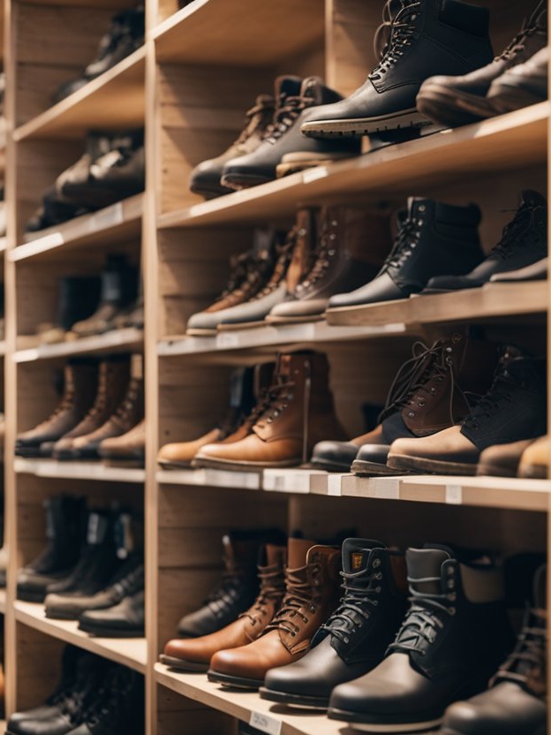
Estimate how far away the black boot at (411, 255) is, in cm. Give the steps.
Edge pixels: (329, 301), (480, 239)
Physical size ≈ 29.2 cm
Size in pixels = sqrt((480 - 329)^2 + (301 - 239)^2) = 163 px
Focal length ≈ 1290 px
Depth = focal length * physical size / size in pixels = 1290 * 29.2 / 163 = 231.1 cm
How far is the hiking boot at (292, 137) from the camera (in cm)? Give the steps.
Edge pixels: (221, 182), (360, 139)
Physical size ≈ 30.7 cm
Size in pixels = sqrt((360 - 221)^2 + (182 - 139)^2) = 145 px
Depth = focal length * physical size / size in pixels = 1290 * 30.7 / 145 = 273.1 cm
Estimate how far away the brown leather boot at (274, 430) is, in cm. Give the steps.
Edge pixels: (325, 354), (228, 469)
Physical size ≈ 32.1 cm
Size in pixels = sqrt((325 - 228)^2 + (469 - 354)^2) = 150 px
Depth = focal length * physical size / size in pixels = 1290 * 32.1 / 150 = 276.1 cm
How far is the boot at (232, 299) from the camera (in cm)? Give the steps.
Edge pixels: (186, 331), (299, 231)
Physical size ≈ 32.9 cm
Size in pixels = sqrt((299 - 186)^2 + (331 - 231)^2) = 151 px
Depth = focal length * physical size / size in pixels = 1290 * 32.9 / 151 = 281.1 cm
